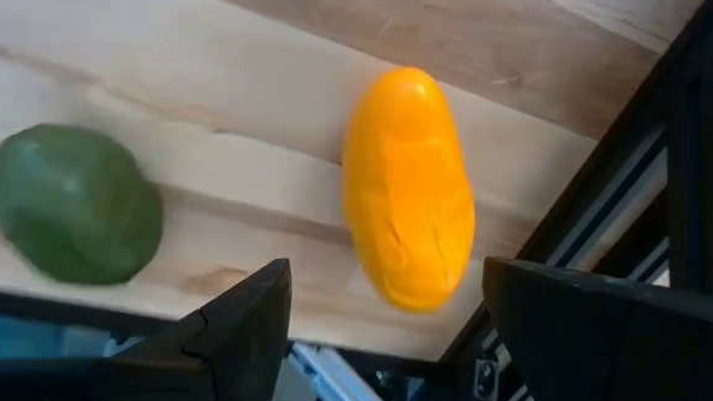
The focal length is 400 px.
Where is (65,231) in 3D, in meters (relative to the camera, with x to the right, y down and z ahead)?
(-0.109, 0.011, 0.145)

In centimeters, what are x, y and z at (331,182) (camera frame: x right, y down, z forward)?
(-1.3, -0.9, 19.8)

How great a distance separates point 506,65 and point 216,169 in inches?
5.51

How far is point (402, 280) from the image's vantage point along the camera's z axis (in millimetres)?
158

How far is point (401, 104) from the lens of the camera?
0.136 metres

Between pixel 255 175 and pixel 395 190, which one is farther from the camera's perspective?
pixel 255 175

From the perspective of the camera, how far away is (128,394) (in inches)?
1.63

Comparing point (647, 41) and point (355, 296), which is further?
point (355, 296)

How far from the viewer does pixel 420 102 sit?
135 mm

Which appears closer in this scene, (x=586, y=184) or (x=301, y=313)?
(x=586, y=184)

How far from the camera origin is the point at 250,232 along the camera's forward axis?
20.9cm

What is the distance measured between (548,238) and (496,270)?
14.5 cm

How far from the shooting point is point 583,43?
6.76 inches

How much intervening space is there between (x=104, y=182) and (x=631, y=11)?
0.736 ft

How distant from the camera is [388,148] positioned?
14.0cm

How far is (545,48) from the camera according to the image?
0.171m
